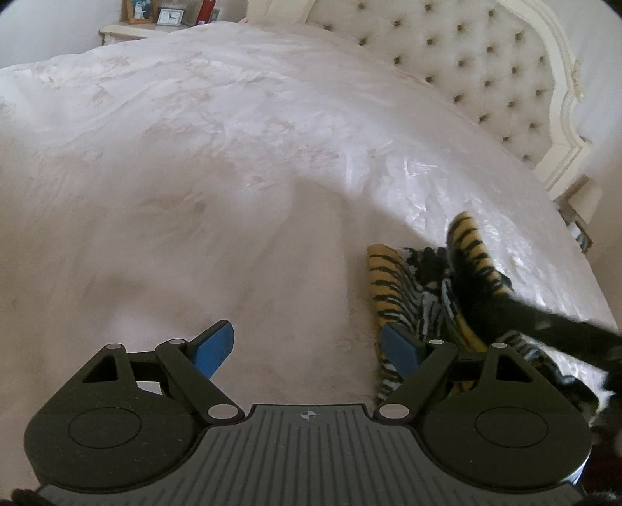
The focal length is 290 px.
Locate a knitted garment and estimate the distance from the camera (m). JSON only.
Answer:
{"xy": [404, 288], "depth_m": 0.231}

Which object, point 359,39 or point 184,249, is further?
point 359,39

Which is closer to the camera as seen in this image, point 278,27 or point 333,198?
point 333,198

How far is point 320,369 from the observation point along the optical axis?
0.167 metres

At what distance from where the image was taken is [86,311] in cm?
12.0

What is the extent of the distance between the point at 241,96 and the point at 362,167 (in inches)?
7.69

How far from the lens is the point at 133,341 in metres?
0.125

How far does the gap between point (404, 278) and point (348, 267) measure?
0.052m

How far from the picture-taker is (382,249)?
0.819 ft

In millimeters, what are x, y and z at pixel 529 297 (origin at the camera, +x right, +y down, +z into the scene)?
(374, 61, 381)

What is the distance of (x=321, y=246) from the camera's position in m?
0.232

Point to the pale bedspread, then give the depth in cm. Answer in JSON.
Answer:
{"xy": [194, 155], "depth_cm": 23.4}

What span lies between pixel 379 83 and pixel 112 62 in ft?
2.288

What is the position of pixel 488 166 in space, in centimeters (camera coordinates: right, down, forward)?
(53.3, -27.9, 70.5)

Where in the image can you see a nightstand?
(131,28)

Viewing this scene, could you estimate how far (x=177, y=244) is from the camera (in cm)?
17.3

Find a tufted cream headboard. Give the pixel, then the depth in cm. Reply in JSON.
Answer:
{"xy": [466, 58], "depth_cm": 84.2}

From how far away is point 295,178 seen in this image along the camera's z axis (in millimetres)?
278

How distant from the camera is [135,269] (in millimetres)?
149

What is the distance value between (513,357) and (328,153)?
12.47 inches
